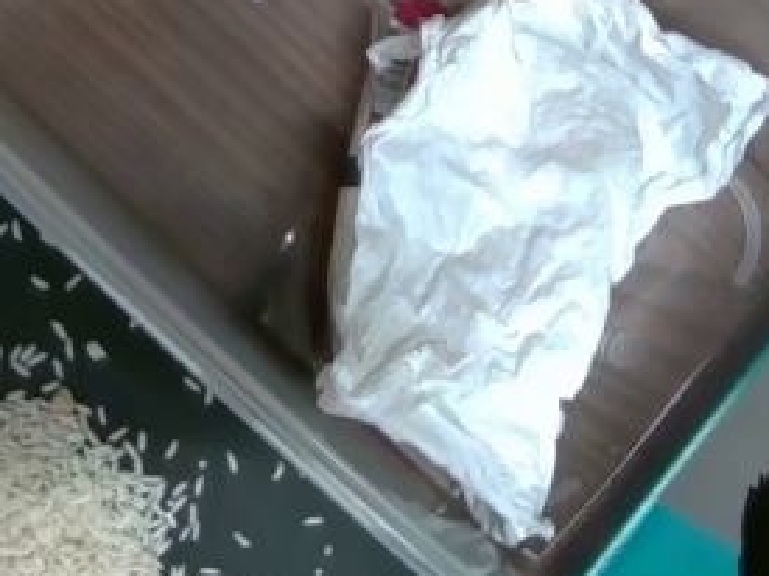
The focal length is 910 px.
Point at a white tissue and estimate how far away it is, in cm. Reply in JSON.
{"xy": [577, 121], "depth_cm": 27.6}
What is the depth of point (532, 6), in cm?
29.2
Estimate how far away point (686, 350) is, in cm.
32.1
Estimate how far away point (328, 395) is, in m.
0.222
